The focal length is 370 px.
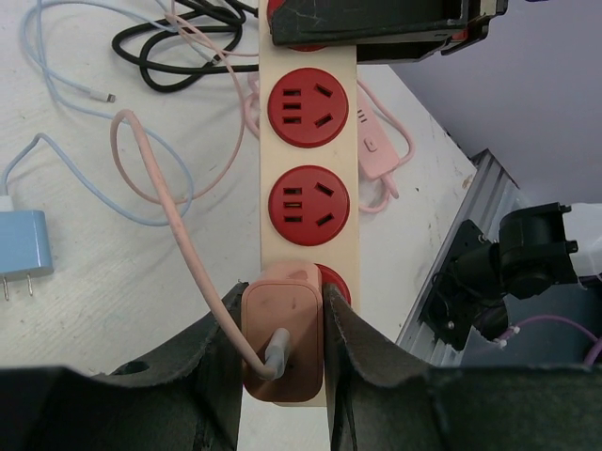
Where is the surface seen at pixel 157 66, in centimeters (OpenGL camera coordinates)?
(-14.7, 16.0, -35.7)

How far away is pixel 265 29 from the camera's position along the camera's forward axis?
0.164m

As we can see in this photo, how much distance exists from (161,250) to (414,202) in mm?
346

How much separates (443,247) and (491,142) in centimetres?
27.6

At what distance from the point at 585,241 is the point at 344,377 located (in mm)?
375

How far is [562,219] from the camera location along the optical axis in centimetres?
37.6

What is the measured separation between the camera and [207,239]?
0.338m

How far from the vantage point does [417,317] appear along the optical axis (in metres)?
0.439

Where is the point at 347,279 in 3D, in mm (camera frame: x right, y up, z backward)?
(19, -23, -169)

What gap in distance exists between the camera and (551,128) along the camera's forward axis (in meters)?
0.596

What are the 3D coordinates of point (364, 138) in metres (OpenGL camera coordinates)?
(0.068, 0.106, -0.432)

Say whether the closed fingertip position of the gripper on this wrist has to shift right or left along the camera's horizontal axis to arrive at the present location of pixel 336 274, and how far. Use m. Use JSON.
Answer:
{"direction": "right", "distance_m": 0.021}

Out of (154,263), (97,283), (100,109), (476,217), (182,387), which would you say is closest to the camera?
(182,387)

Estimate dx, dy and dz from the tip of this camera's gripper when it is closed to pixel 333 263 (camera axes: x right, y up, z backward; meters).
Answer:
(0.020, 0.008, -0.021)

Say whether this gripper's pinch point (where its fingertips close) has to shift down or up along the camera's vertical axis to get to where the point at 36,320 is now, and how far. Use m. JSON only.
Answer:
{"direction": "down", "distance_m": 0.040}

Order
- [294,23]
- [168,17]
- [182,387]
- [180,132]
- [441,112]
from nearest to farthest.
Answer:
[182,387] < [294,23] < [180,132] < [168,17] < [441,112]

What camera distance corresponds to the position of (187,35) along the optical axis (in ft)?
1.329

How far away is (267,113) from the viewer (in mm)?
167

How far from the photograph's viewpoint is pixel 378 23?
0.155m

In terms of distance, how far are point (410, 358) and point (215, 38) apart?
454 mm

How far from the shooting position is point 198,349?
0.084 m

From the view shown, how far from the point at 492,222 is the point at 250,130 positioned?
422 millimetres

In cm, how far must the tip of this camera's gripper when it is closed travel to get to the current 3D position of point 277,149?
6.4

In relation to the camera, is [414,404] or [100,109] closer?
[414,404]

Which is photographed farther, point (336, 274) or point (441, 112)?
point (441, 112)

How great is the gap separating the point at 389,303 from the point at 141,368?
0.381 m

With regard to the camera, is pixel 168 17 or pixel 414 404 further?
pixel 168 17
